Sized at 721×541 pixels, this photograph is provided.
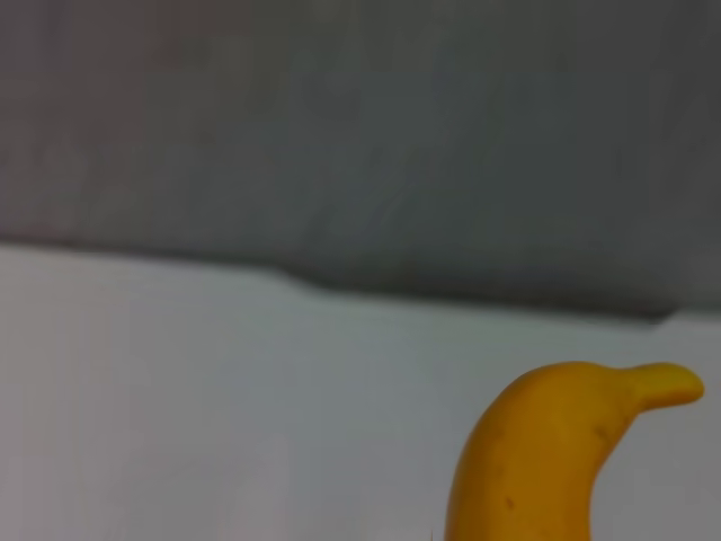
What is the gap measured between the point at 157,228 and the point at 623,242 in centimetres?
36.2

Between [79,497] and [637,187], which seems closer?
[79,497]

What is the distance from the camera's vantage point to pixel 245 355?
0.431 metres

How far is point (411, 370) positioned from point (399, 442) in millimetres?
60

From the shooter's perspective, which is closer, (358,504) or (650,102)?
(358,504)

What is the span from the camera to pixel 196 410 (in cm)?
39.3

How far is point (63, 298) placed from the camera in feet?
1.423

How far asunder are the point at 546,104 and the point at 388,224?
138mm

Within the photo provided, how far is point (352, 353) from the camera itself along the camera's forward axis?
455 mm

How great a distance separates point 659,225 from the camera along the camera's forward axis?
1.801ft

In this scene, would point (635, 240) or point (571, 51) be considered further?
point (635, 240)

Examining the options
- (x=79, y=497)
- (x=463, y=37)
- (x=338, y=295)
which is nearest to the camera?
(x=79, y=497)

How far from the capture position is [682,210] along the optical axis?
54.2 cm

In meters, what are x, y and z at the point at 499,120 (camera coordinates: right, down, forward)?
(0.099, -0.104, 0.464)

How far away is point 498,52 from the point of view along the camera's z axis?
1.413ft

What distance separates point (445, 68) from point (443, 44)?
1.6 cm

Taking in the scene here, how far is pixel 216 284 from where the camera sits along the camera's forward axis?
47.5 centimetres

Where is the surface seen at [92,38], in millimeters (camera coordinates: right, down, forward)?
(-146, -132, 389)

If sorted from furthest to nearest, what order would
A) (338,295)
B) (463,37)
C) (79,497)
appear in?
(338,295) → (463,37) → (79,497)

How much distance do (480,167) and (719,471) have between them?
0.875ft

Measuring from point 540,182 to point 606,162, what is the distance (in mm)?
48

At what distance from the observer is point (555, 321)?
53.3 cm

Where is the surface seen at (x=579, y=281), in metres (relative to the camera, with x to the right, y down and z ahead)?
(0.191, 0.007, 0.580)
